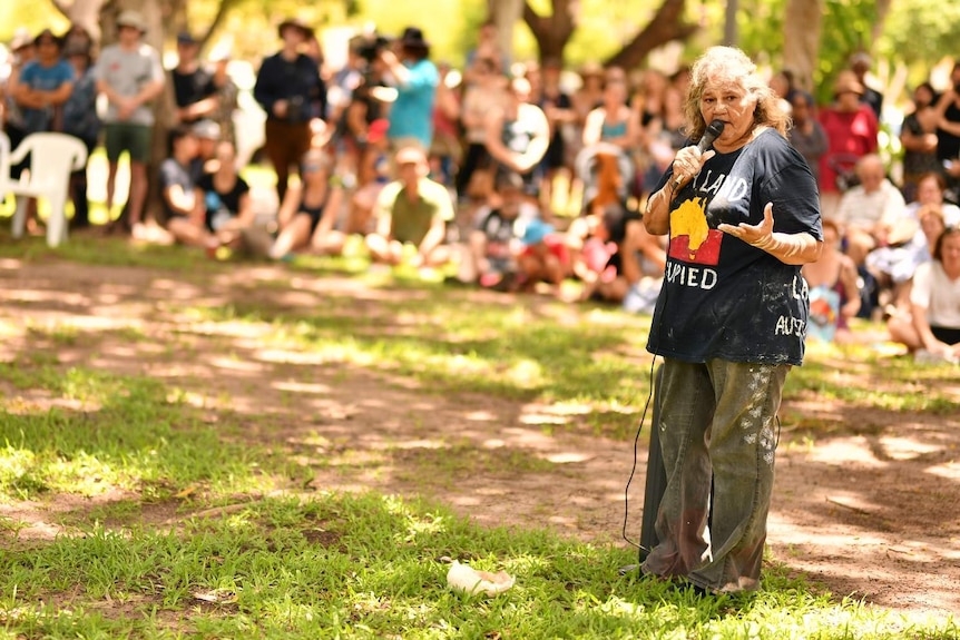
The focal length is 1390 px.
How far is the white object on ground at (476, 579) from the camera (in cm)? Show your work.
Endpoints: (446, 574), (511, 588)
Actual size: about 23.5 cm
Size in pixels = sqrt((511 - 446)^2 + (588 - 574)^2) = 66 px
Distance from the camera = focal length * actual size / size in pixels = 1390 * 23.5 / 66 = 494.9 cm
